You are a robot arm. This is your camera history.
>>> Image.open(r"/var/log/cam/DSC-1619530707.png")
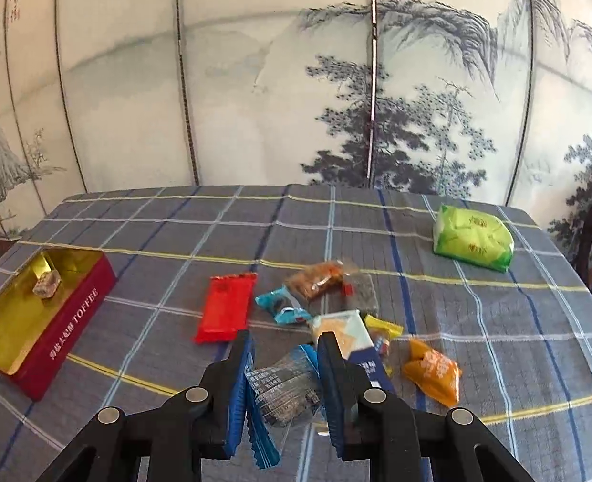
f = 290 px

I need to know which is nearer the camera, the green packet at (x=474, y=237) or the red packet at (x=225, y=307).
The red packet.
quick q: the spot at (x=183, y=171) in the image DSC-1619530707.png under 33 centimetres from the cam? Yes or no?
No.
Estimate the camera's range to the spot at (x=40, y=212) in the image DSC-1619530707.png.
Roughly 107.8 centimetres.
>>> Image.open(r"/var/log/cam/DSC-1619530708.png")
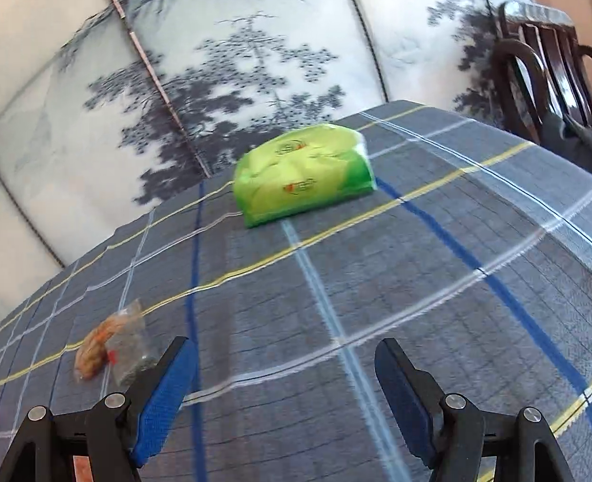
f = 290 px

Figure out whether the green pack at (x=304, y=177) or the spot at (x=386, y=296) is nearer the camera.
The spot at (x=386, y=296).
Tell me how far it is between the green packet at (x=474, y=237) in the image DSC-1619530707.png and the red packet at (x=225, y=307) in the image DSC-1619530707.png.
Roughly 37.5 centimetres.
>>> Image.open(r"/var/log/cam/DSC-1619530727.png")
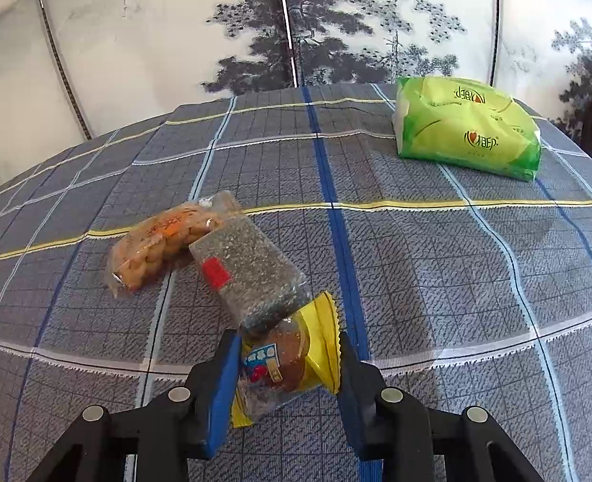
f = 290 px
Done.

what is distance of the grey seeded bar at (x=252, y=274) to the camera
Roughly 13.0 centimetres.
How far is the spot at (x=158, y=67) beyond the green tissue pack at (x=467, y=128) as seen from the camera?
Roughly 27.4 centimetres.
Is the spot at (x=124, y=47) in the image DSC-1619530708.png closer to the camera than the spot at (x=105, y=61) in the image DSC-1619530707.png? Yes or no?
Yes.
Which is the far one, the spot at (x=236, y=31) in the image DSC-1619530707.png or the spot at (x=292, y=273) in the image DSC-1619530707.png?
The spot at (x=236, y=31) in the image DSC-1619530707.png.
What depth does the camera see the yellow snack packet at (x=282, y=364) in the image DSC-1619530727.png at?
Roughly 9.9 centimetres.
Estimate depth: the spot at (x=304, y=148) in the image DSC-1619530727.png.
Roughly 25.8 centimetres.
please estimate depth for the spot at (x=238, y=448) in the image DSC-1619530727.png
Roughly 9.8 centimetres.
